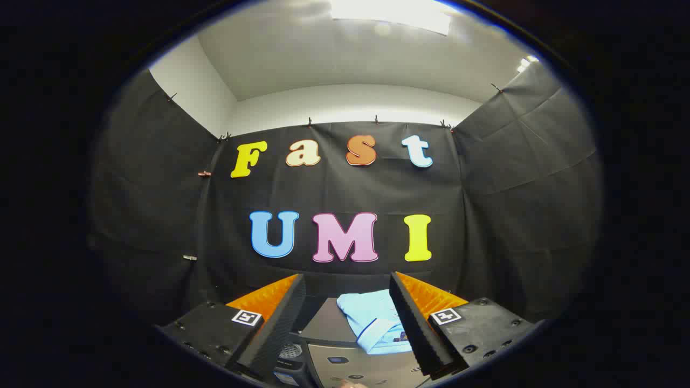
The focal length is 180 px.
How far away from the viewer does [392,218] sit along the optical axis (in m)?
0.931

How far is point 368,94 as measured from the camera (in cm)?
152.0

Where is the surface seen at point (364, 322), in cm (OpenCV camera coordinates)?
(4.0, 36.7, 35.8)

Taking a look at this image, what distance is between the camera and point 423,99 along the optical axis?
4.929 ft

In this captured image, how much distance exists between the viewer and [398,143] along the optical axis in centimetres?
109.0

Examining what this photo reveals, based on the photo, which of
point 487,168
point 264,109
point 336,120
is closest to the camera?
point 487,168

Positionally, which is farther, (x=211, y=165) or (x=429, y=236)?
(x=211, y=165)

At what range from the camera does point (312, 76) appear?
58.65 inches

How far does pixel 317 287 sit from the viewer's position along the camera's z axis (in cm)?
82.0

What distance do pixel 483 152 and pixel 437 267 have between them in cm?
79.5

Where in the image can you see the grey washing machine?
[345,364]

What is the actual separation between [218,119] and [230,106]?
13.85 inches

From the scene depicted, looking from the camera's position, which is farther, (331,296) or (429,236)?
(429,236)

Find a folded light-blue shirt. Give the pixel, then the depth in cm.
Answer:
(374, 320), 36.1 cm

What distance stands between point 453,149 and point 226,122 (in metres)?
2.230

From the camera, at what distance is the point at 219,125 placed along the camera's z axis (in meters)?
1.324

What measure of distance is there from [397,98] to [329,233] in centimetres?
165.2

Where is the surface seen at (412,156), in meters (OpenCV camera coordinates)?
(0.395, -0.326, 1.037)

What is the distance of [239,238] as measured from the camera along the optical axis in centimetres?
91.3
